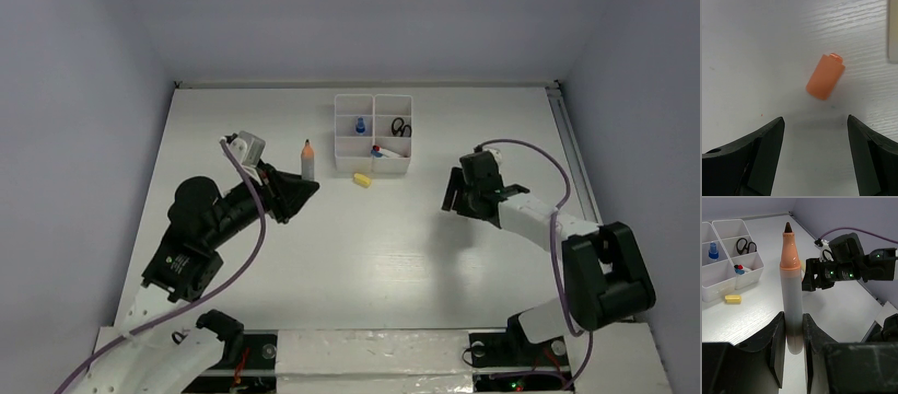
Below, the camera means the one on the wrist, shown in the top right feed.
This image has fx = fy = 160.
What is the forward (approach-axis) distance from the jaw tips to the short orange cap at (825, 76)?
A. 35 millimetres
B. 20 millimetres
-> A.
